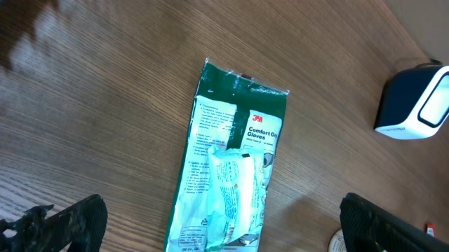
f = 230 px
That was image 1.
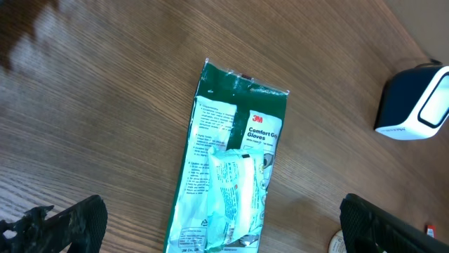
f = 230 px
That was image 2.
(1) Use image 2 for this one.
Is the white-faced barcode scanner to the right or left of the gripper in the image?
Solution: right
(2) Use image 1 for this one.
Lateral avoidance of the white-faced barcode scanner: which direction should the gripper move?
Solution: left
